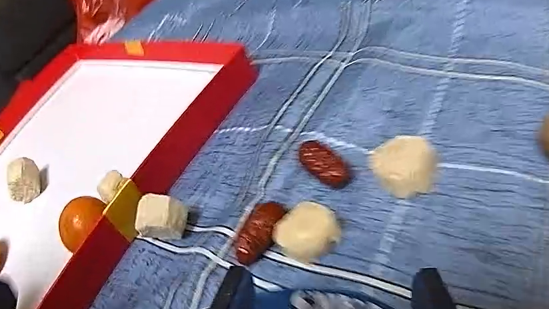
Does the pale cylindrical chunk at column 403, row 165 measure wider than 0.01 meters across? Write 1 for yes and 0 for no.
1
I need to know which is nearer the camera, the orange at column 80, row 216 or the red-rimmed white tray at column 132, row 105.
orange
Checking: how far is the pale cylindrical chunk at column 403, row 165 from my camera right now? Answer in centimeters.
18.0
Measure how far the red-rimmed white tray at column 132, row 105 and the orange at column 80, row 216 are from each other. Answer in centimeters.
13.8
